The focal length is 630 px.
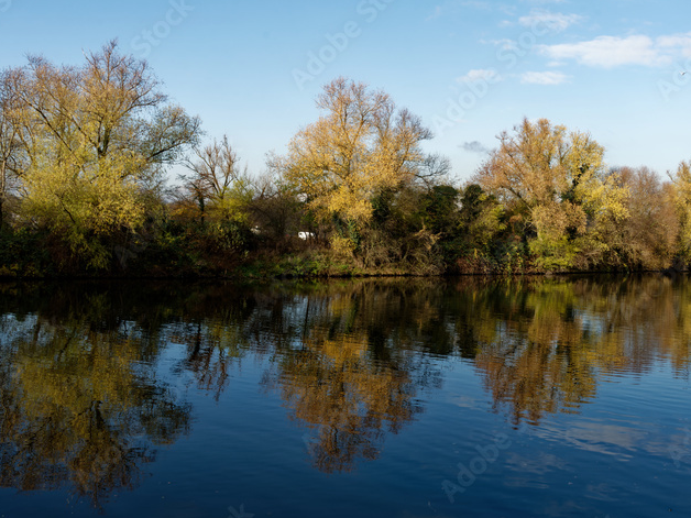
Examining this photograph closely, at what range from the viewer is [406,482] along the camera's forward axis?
29.3ft

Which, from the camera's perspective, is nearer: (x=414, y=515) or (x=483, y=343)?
(x=414, y=515)

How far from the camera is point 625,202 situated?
52642mm

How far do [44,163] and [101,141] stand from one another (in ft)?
11.6

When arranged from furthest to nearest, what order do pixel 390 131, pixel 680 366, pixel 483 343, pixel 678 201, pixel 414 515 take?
pixel 678 201 > pixel 390 131 > pixel 483 343 > pixel 680 366 > pixel 414 515

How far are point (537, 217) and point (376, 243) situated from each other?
13097 millimetres

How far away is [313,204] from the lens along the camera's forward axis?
43068 mm

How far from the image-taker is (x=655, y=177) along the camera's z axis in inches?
2427

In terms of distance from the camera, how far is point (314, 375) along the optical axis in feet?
49.5

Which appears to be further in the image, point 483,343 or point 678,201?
point 678,201

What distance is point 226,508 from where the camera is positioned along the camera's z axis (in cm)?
816

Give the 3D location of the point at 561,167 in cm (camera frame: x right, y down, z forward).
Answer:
(1727, -729, 4850)

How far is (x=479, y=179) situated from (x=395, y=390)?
3877 cm

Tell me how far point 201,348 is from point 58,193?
1934 cm

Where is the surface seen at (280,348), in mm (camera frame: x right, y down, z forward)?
(-1815, 2537, 18510)

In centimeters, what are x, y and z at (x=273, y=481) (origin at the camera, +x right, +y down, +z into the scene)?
(-96, 305, 897)

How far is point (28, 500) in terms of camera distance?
8.46 metres

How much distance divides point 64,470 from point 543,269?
4692 centimetres

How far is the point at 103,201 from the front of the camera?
3421 centimetres

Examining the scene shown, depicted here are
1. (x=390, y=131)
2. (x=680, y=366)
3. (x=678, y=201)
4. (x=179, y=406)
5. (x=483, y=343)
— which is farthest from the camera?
(x=678, y=201)

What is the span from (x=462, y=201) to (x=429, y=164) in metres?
4.75

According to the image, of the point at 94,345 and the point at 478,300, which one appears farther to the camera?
the point at 478,300

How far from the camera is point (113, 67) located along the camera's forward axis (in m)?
37.2
